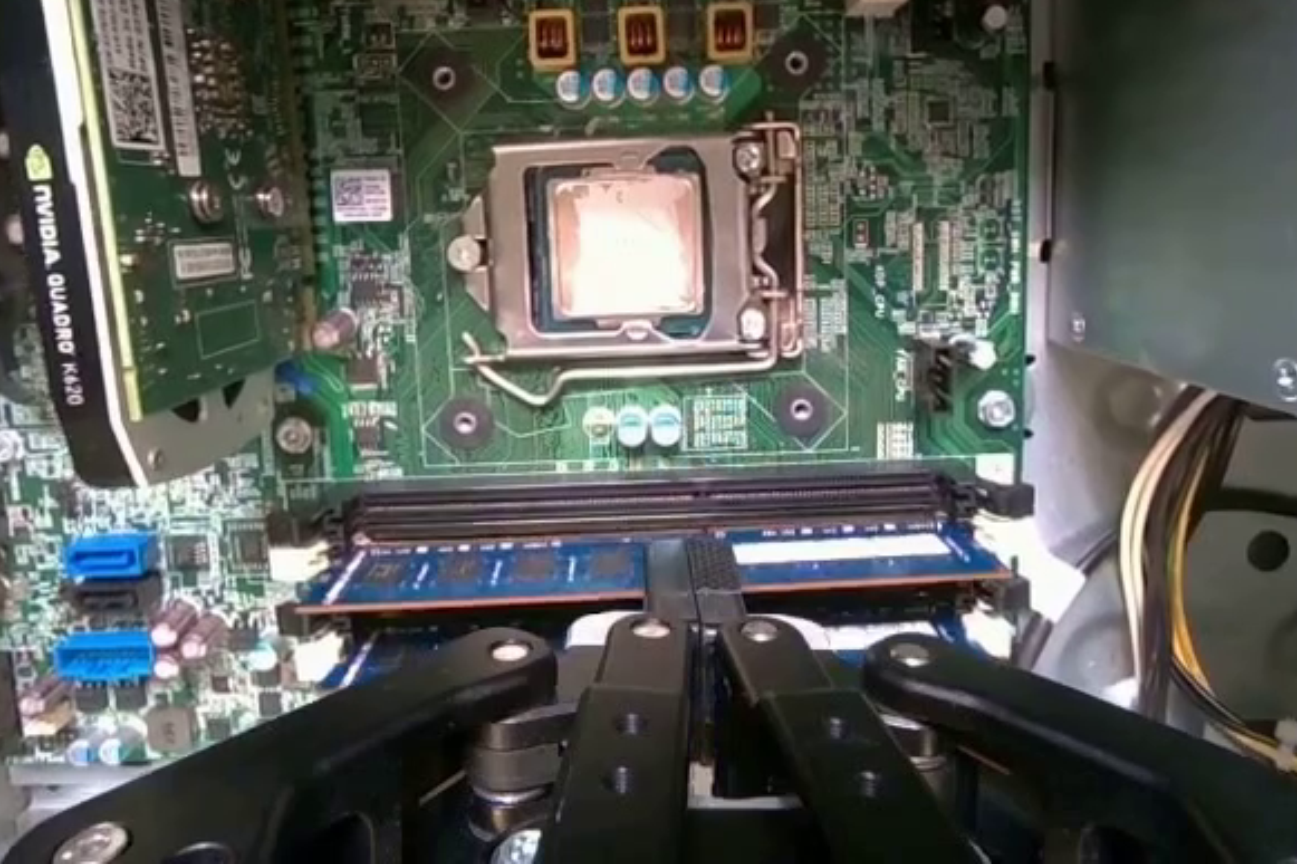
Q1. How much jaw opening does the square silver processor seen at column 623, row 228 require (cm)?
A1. 3

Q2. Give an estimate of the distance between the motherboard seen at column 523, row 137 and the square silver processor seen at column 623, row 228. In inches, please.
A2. 1

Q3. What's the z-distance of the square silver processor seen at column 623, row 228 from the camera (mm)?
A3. 188

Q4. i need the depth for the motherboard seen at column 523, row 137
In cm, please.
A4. 19

